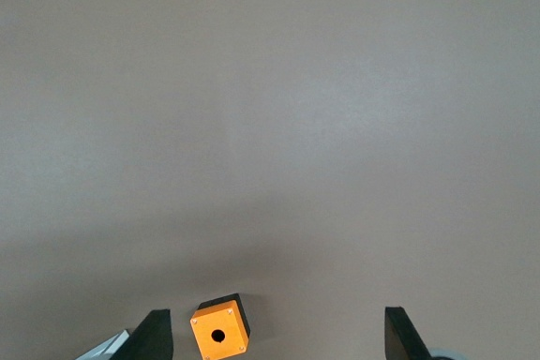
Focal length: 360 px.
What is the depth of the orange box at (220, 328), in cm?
59.2
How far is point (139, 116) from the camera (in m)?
0.60
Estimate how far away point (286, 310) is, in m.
0.64
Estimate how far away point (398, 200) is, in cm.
62.1
